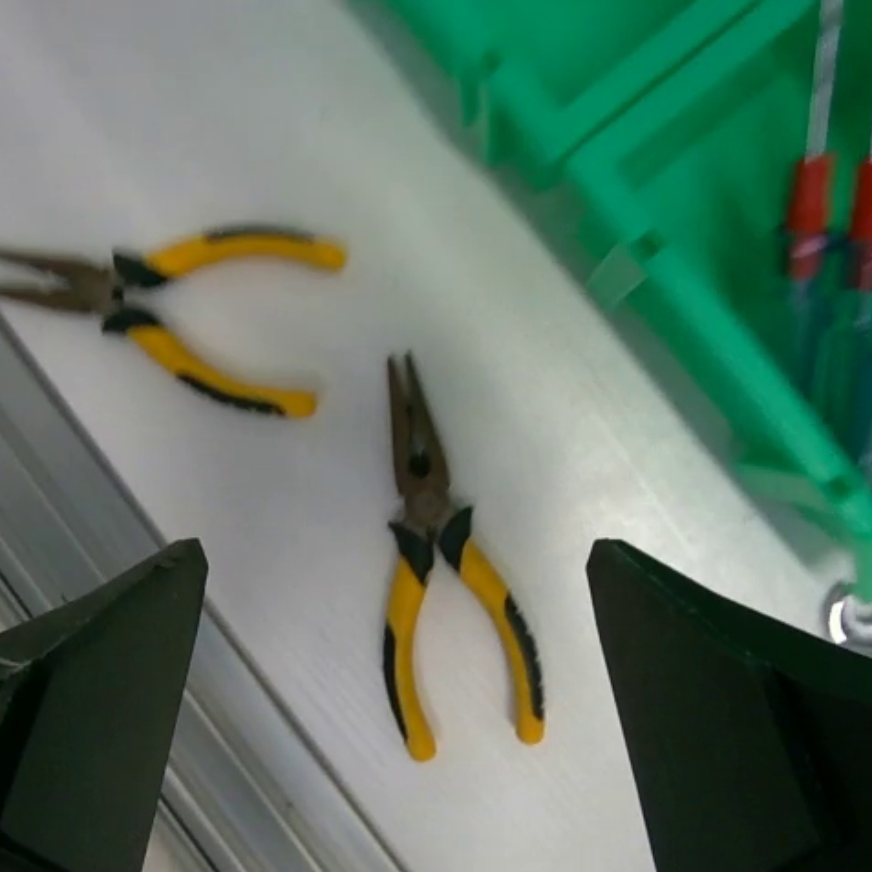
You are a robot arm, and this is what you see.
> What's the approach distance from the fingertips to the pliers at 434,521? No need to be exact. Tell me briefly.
Around 0.08 m to go.
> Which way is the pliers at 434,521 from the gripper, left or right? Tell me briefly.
right
